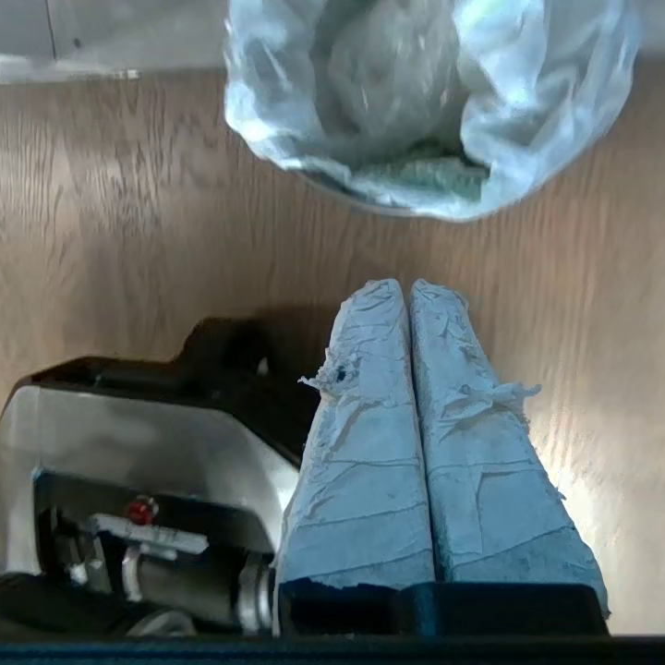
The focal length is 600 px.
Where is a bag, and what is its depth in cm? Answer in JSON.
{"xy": [499, 112], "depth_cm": 29.6}
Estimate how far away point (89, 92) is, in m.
0.720
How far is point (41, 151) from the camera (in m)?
0.773
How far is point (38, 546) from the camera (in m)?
0.648
